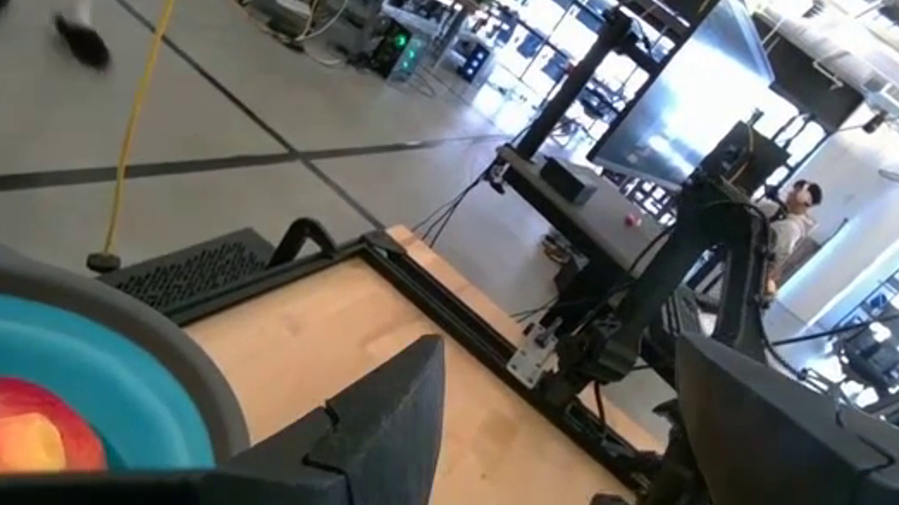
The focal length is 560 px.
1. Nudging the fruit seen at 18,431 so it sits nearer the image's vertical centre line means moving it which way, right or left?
right
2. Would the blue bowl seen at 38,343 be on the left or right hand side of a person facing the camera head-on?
right
